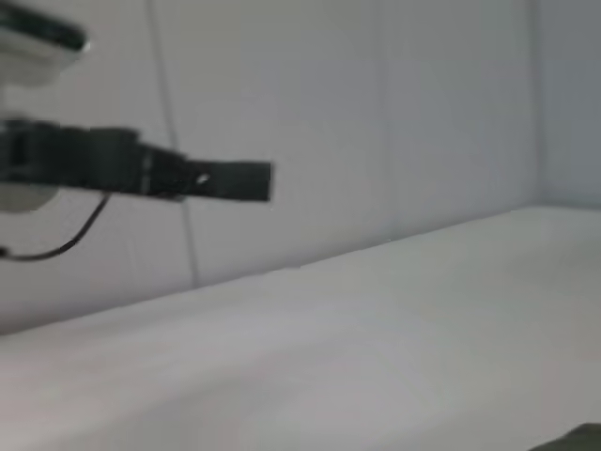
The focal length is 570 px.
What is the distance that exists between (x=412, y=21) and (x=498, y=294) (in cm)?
54.4

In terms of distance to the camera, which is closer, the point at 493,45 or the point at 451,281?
the point at 451,281

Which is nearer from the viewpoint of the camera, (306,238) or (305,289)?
(305,289)

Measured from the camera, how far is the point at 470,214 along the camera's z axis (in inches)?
44.07

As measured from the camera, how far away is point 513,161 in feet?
3.817

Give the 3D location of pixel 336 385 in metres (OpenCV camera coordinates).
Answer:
(0.025, 0.133, 0.478)

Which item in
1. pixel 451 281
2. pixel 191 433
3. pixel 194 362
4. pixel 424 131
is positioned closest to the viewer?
pixel 191 433

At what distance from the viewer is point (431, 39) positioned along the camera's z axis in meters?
1.023

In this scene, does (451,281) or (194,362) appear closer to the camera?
(194,362)

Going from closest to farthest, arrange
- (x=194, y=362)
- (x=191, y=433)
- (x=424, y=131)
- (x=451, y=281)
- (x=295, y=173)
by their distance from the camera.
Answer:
1. (x=191, y=433)
2. (x=194, y=362)
3. (x=451, y=281)
4. (x=295, y=173)
5. (x=424, y=131)

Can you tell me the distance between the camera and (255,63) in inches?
33.17

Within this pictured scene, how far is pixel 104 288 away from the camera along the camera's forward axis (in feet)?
2.533

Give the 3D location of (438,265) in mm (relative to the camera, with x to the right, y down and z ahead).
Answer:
(193, 56, 834)

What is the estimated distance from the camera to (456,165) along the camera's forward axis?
3.555 ft

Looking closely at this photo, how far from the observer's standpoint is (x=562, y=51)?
3.608ft

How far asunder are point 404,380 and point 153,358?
0.256 m

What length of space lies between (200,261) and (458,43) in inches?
24.67

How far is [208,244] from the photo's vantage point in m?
0.838

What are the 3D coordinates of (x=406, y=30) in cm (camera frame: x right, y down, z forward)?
(17.3, -34.0, 99.1)

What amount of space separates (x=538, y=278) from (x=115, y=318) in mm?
536

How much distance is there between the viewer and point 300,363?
0.529 meters

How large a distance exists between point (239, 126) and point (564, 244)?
0.530 m

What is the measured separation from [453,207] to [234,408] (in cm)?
74.5
